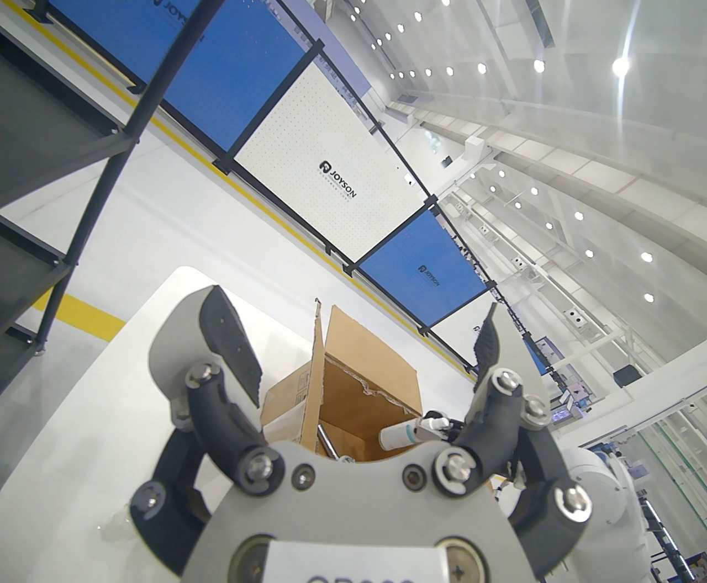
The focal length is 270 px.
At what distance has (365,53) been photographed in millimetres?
5978

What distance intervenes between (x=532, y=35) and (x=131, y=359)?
22.232ft

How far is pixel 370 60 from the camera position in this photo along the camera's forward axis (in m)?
6.065

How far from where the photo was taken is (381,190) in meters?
2.391

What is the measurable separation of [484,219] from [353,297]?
5316mm

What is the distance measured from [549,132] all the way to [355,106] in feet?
17.737

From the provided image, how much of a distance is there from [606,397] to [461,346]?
3.157 m

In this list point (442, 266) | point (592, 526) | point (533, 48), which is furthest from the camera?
point (533, 48)

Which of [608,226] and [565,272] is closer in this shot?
[608,226]

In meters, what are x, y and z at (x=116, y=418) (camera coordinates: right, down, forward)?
(-0.306, 0.159, 0.313)

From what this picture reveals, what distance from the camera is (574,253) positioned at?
236.09 inches

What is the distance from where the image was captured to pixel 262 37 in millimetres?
1671

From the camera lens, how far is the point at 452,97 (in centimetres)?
645.1

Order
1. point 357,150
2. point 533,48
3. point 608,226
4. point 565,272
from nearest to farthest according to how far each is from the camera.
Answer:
point 357,150, point 533,48, point 608,226, point 565,272

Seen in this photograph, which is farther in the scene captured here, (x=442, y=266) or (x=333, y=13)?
(x=333, y=13)

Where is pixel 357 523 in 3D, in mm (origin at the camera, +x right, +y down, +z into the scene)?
(-1, 51, 56)

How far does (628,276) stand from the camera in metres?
5.154

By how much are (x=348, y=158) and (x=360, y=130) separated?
229 millimetres

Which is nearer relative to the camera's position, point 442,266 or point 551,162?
point 442,266

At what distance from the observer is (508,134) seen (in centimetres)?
606.1

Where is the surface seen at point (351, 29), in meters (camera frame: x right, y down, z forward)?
(-0.198, -6.024, 5.709)

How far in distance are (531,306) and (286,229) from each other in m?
5.863

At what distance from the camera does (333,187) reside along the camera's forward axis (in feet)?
7.678
